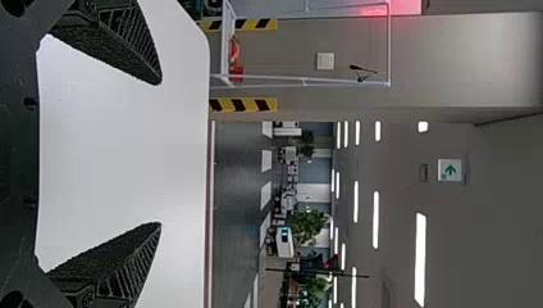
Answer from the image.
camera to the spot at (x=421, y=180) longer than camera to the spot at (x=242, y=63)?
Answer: yep
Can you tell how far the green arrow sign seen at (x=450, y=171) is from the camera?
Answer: 2.85 metres
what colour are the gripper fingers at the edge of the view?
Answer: The gripper fingers are black.
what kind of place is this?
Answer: indoor office or lab space
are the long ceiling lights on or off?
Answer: on
